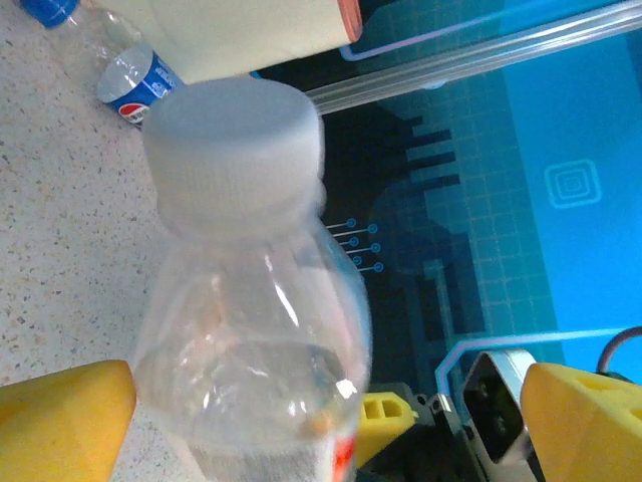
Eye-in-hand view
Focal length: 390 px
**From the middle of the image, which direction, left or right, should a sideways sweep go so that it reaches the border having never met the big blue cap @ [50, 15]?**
right

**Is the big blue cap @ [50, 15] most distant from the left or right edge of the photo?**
right

